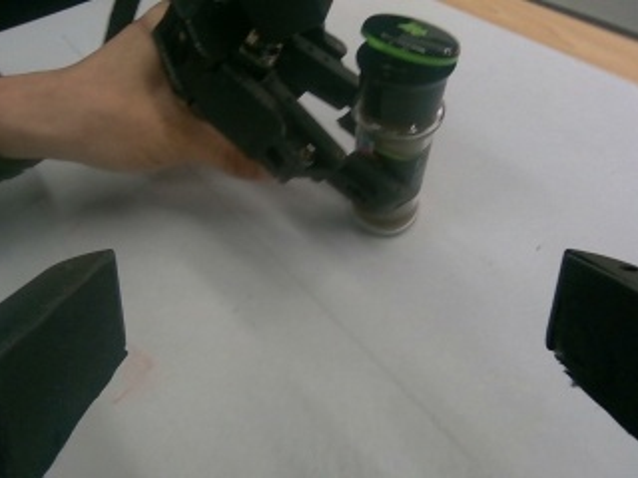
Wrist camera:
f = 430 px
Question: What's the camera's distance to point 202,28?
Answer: It's roughly 0.161 meters from the lens.

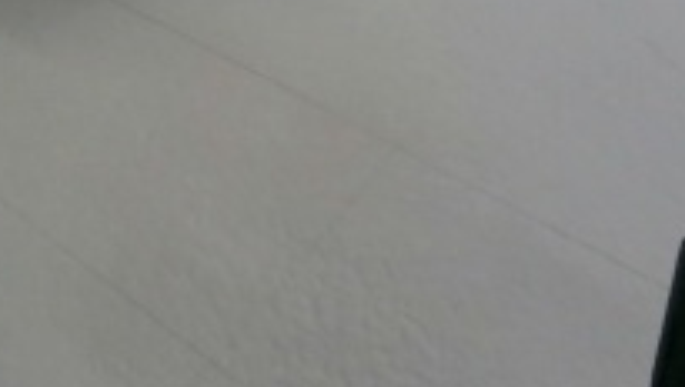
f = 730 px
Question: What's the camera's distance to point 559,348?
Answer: It's roughly 0.203 meters from the lens.

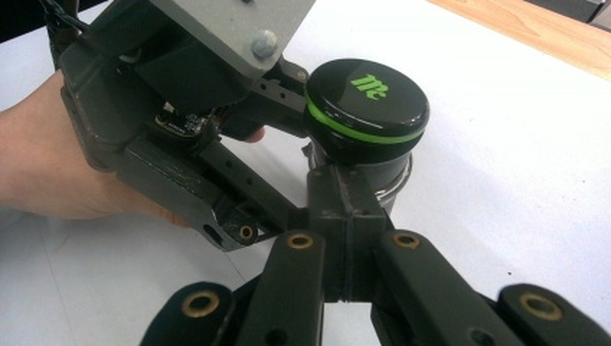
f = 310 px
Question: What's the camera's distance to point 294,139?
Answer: It's roughly 0.235 meters from the lens.

